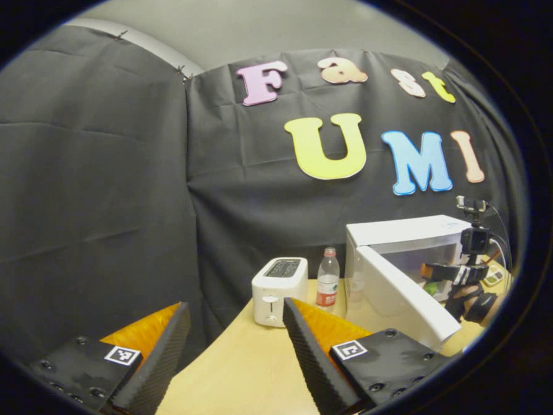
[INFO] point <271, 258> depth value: 0.883m.
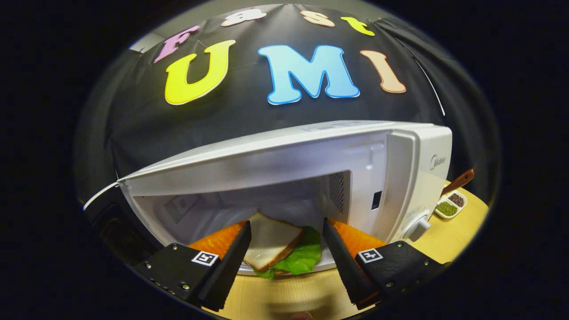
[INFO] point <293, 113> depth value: 0.417m.
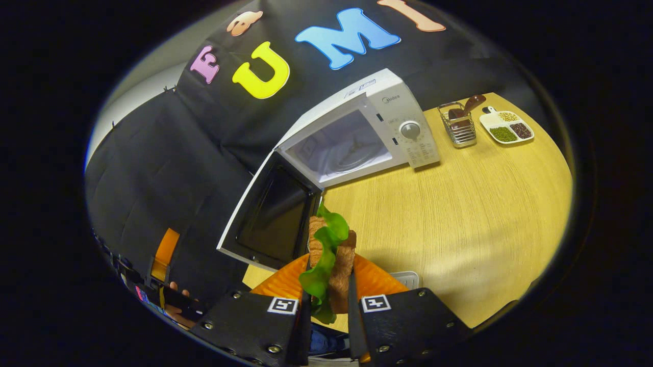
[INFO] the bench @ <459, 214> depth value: 0.233m.
